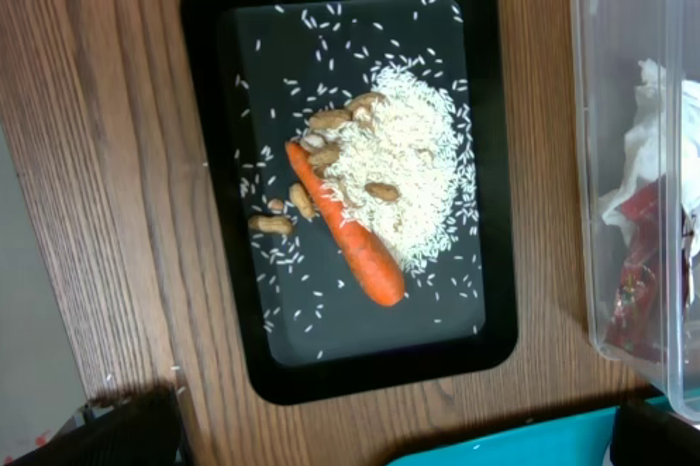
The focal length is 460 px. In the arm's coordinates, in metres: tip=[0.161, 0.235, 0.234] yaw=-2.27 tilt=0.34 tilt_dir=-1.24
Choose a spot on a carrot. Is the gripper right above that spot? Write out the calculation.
Carrot: at (375, 269)
Where the gripper would land: (335, 248)
Offset right in the image ≈ 0.025 m
Offset up in the image ≈ -0.011 m
Image right, in the arm's axes = (cos(yaw), sin(yaw)) = (cos(-2.27), sin(-2.27)) = (-0.644, -0.765)
Image up, in the arm's axes = (-sin(yaw), cos(yaw)) = (0.765, -0.644)
Move = offset right × image right + offset up × image up = 0.025 × (-0.644, -0.765) + (-0.011) × (0.765, -0.644) = (-0.025, -0.012) m
Target = tip + move = (0.161, 0.235) + (-0.025, -0.012) = (0.136, 0.223) m
Distance to move = √((-0.025)² + (-0.012)²) = 0.028 m
Lined up (within 0.02 m)? 0.028 ≥ 0.02, so no
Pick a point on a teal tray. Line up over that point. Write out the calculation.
Teal tray: at (531, 465)
Where the gripper would land: (335, 248)
Offset right in the image ≈ 0.165 m
Offset up in the image ≈ -0.192 m
Image right, in the arm's axes = (cos(yaw), sin(yaw)) = (cos(-2.27), sin(-2.27)) = (-0.644, -0.765)
Image up, in the arm's axes = (-sin(yaw), cos(yaw)) = (0.765, -0.644)
Move = offset right × image right + offset up × image up = 0.165 × (-0.644, -0.765) + (-0.192) × (0.765, -0.644) = (-0.253, -0.003) m
Target = tip + move = (0.161, 0.235) + (-0.253, -0.003) = (-0.092, 0.232) m
Distance to move = √((-0.253)² + (-0.003)²) = 0.253 m
Lined up before the move (within 0.02 m)? 0.253 ≥ 0.02, so no
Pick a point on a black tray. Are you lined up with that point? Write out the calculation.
Black tray: at (372, 347)
Where the gripper would land: (335, 248)
Offset right in the image ≈ 0.027 m
Offset up in the image ≈ -0.076 m
Image right, in the arm's axes = (cos(yaw), sin(yaw)) = (cos(-2.27), sin(-2.27)) = (-0.644, -0.765)
Image up, in the arm's axes = (-sin(yaw), cos(yaw)) = (0.765, -0.644)
Move = offset right × image right + offset up × image up = 0.027 × (-0.644, -0.765) + (-0.076) × (0.765, -0.644) = (-0.076, 0.028) m
Target = tip + move = (0.161, 0.235) + (-0.076, 0.028) = (0.085, 0.263) m
Distance to move = √((-0.076)² + 0.028²) = 0.081 m
Lined up (within 0.02 m)? 0.081 ≥ 0.02, so no
